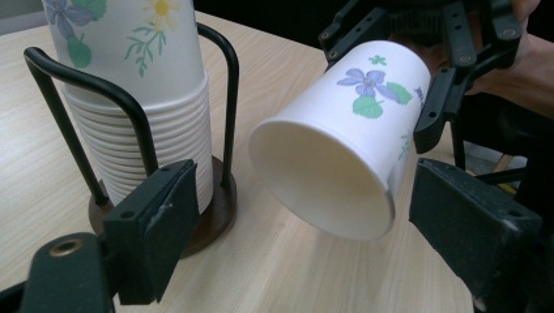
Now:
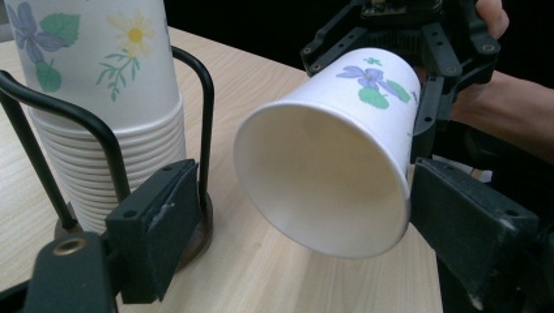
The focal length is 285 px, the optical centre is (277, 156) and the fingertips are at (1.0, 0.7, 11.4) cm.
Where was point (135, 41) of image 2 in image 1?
[161, 13]
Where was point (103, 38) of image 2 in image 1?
[131, 11]
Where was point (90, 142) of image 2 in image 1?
[121, 119]
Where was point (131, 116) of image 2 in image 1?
[158, 92]
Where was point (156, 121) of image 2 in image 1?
[182, 98]
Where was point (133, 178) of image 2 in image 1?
[162, 155]
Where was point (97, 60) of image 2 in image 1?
[125, 34]
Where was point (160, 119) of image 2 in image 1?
[186, 95]
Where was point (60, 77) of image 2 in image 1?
[90, 52]
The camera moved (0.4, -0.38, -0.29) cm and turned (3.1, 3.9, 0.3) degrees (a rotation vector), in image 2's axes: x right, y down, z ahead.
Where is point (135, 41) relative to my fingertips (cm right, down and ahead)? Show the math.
Match in image 1: (161, 13)
Lens distortion: small
Corrected for the turn = (161, 13) rotated by (-3.1, -3.9, -0.3) degrees = (140, 28)
Parallax in y = 28 - 41 = -13 px
Pixels from centre = 28 - 156 = -128 px
Depth = (focal length * move down - pixels from centre * move ahead) / parallax = (285 * (-0.38) - (-128) * (-0.29)) / (-13) = (-108.3 - 37.12) / (-13) = -145.42 / (-13) = 11.2 cm
Right of the camera = (x - centre x) * depth / focal length = (135 - 277) * 11.2 / 285 = -5.6 cm
Down from the camera = (y - centre y) * depth / focal length = (41 - 156) * 11.2 / 285 = -4.5 cm
Offset = (right, down, depth) - fingertips = (-5.6, -4.5, 11.2) - (1.0, 0.7, 11.4) = (-6.6, -5.2, -0.2) cm
Between the fingers? no
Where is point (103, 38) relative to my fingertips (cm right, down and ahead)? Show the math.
Match in image 1: (131, 11)
Lens distortion: small, but the parallax is too slight for a reliable depth
Depth: about 11.0 cm
Right of the camera = (x - centre x) * depth / focal length = (103 - 277) * 11.0 / 285 = -6.7 cm
Down from the camera = (y - centre y) * depth / focal length = (38 - 156) * 11.0 / 285 = -4.6 cm
Offset = (right, down, depth) - fingertips = (-6.7, -4.6, 11.0) - (1.0, 0.7, 11.4) = (-7.7, -5.3, -0.4) cm
Between the fingers? no
